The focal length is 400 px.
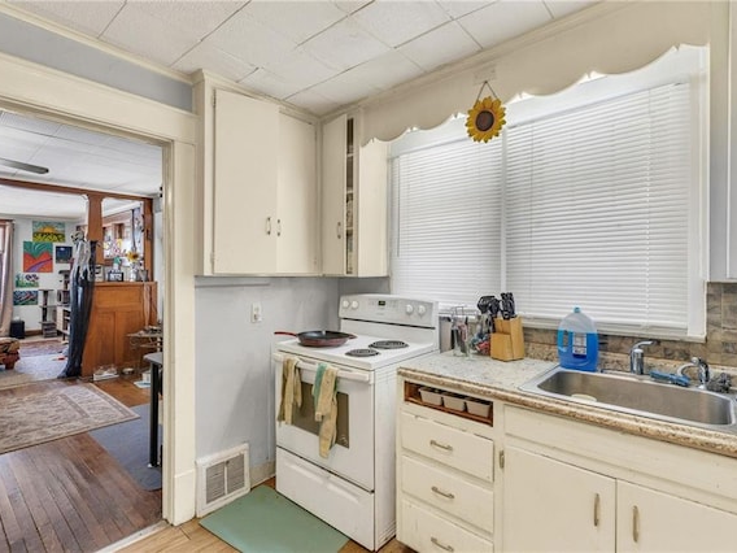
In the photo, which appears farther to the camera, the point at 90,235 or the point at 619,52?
the point at 90,235

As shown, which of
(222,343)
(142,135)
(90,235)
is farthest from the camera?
(90,235)

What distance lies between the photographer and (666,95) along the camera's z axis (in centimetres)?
177

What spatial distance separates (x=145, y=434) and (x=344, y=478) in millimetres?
2237

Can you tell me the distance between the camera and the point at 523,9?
164cm

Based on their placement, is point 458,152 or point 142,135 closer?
point 142,135

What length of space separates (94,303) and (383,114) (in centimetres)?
466

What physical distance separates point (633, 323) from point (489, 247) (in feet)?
2.64

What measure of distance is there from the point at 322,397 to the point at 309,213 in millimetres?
1272

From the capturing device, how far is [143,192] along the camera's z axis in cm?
557

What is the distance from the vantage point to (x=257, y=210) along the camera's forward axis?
7.49 ft

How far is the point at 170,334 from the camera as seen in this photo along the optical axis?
2143mm

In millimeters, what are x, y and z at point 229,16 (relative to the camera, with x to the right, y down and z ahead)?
(-585, -1088, 1637)

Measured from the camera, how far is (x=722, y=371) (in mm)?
1581

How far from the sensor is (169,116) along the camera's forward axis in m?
2.06

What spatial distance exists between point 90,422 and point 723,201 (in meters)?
4.62

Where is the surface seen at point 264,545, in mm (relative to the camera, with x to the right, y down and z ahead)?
(-522, 1340, 1952)

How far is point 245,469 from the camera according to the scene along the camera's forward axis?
2.43 m

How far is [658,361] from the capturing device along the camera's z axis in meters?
1.74

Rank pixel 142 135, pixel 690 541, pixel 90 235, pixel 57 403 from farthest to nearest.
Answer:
pixel 90 235, pixel 57 403, pixel 142 135, pixel 690 541

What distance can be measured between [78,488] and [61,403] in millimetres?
2066

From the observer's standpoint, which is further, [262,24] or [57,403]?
[57,403]

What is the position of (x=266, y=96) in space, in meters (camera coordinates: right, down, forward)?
(-0.63, -1.10, 2.41)
